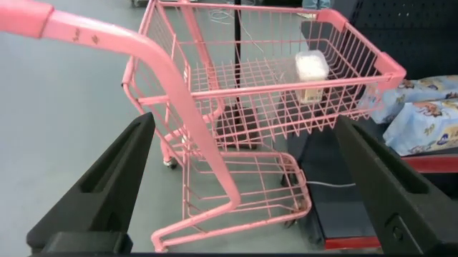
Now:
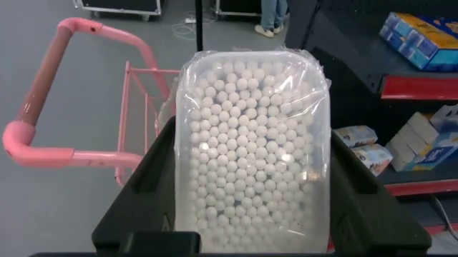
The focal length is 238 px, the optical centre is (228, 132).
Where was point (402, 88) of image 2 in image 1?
out of view
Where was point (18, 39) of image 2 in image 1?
hidden
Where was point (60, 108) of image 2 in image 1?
[96, 85]
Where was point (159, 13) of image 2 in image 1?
out of view
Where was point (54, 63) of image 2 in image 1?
out of view
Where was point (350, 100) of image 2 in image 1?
[431, 47]
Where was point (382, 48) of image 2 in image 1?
out of view
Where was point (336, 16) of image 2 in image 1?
out of view
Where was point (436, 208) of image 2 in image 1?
out of view
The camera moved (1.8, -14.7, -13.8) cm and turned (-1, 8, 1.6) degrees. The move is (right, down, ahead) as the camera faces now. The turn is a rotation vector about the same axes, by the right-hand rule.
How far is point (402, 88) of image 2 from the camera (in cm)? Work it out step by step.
In image 1: out of view, so can't triangulate
Depth by eye ~ 43.2 cm
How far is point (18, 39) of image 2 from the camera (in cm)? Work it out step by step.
In image 1: hidden, so can't triangulate
Depth by eye ~ 203.3 cm
